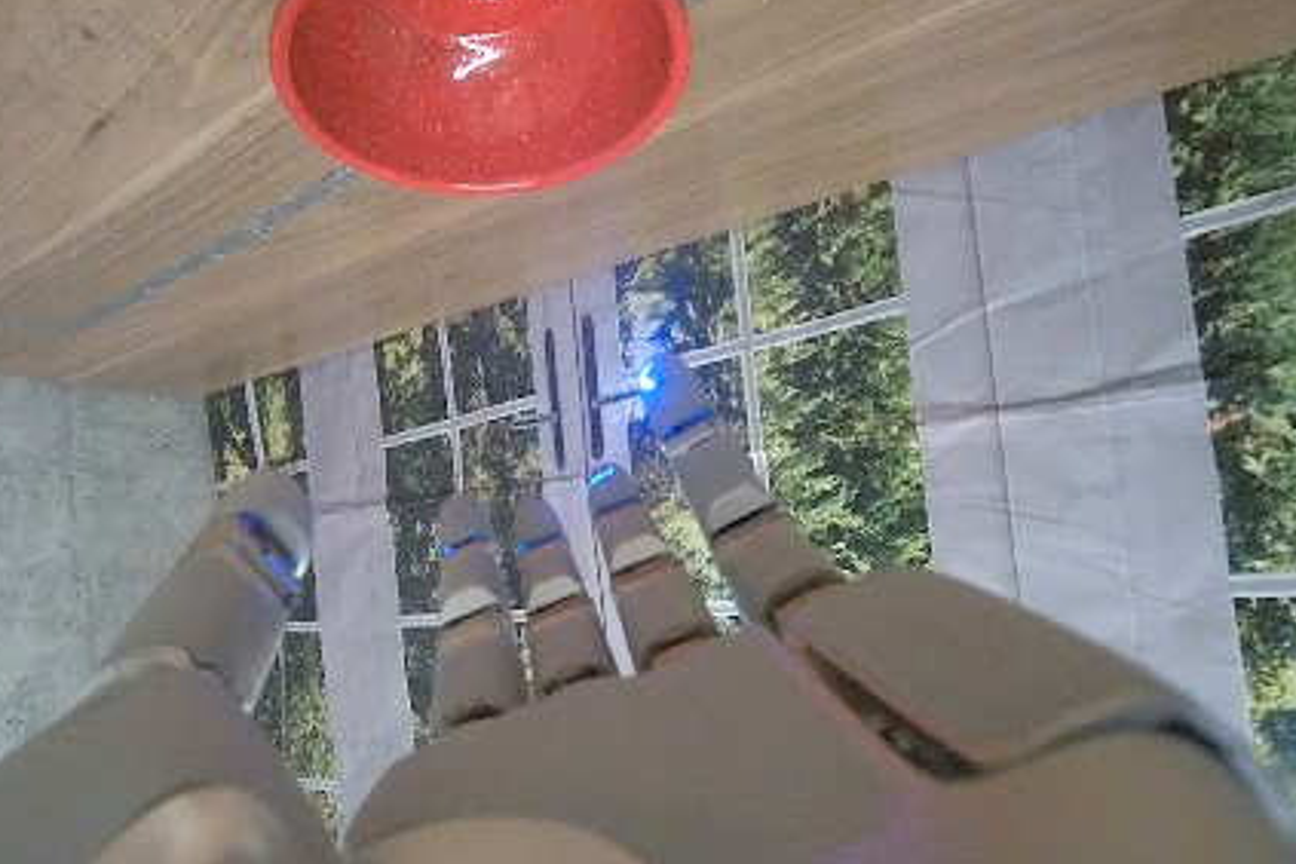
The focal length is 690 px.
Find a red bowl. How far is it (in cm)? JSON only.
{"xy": [482, 78], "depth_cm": 31.8}
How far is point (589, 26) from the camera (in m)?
0.295
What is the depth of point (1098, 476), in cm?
42.6
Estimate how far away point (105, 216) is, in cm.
46.6
